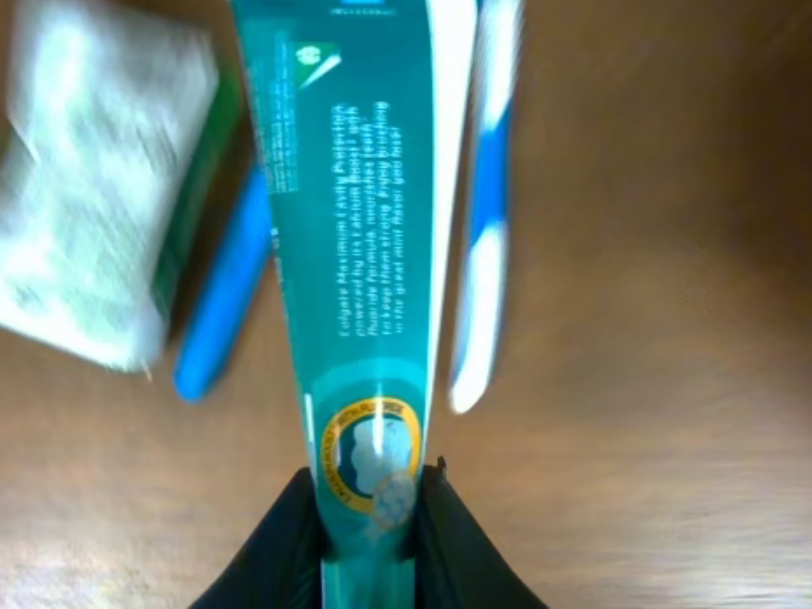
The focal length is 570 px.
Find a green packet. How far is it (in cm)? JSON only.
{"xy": [375, 168], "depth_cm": 6.2}
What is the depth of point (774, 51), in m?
0.16
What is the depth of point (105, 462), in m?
0.18
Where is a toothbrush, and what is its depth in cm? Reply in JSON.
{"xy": [245, 244], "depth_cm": 16.1}
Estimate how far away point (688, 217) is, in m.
0.17
